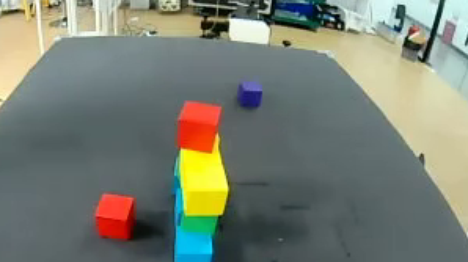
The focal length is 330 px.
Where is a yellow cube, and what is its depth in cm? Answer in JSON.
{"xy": [203, 174], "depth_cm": 25.3}
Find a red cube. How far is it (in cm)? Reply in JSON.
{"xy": [200, 116], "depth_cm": 26.2}
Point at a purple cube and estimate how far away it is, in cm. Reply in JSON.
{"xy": [248, 96], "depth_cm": 50.9}
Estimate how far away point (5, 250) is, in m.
0.28
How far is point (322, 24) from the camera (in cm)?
403.9
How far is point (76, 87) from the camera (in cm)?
53.6
